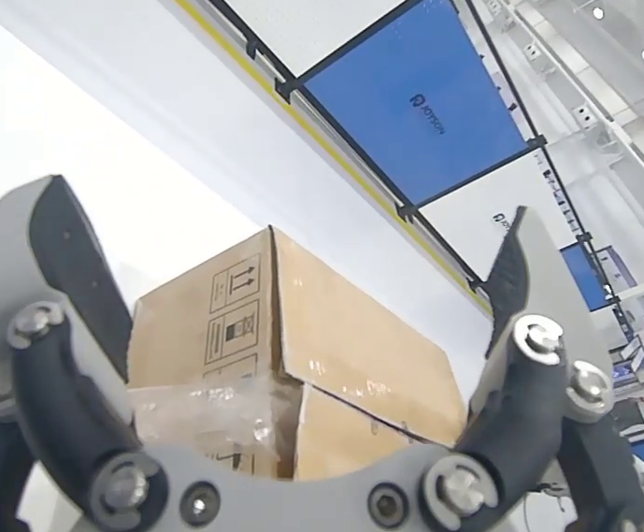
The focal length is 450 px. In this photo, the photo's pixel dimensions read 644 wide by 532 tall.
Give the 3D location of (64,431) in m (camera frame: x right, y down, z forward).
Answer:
(-0.039, 0.025, 0.069)

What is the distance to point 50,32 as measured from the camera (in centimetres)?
128.0

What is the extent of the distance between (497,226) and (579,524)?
13.321 ft

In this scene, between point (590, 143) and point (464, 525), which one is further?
point (590, 143)

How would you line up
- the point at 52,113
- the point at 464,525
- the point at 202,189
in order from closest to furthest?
the point at 464,525 < the point at 52,113 < the point at 202,189

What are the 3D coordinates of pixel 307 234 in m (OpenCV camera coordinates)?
(-0.066, -0.160, 2.236)

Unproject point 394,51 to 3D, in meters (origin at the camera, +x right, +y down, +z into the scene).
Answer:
(0.432, -1.238, 2.462)

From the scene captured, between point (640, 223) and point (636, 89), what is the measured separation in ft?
6.54

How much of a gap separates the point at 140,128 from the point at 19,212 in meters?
1.60

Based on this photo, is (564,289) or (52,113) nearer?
(564,289)

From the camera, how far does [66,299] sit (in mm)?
82

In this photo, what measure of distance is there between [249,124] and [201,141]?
1.447ft

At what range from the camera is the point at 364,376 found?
0.34m

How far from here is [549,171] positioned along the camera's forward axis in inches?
132.42

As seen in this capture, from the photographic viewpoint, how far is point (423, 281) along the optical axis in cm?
343.2

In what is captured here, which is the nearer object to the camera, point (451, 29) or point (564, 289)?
point (564, 289)

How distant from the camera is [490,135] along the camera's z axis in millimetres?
3039

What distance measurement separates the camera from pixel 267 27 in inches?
89.75

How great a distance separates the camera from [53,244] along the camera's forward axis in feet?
0.29

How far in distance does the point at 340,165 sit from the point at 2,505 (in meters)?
2.96

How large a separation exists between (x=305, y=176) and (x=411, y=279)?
120.9 cm

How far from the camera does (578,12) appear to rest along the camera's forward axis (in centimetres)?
617.1

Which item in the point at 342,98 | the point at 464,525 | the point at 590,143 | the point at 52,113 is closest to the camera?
the point at 464,525
